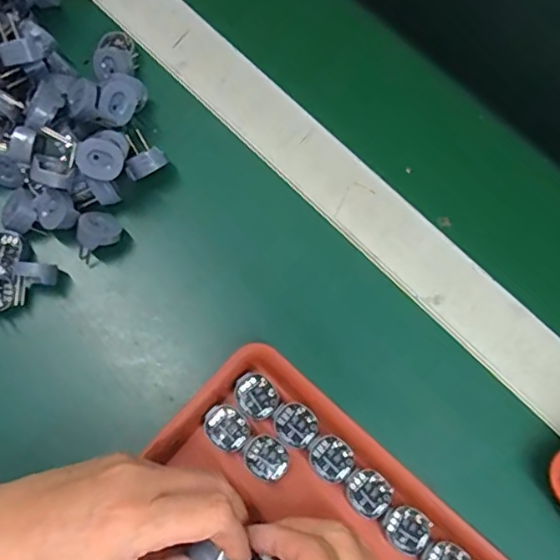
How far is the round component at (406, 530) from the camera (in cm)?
32.6
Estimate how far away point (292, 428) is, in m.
0.339
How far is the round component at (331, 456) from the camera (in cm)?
33.8
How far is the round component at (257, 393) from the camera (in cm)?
34.7
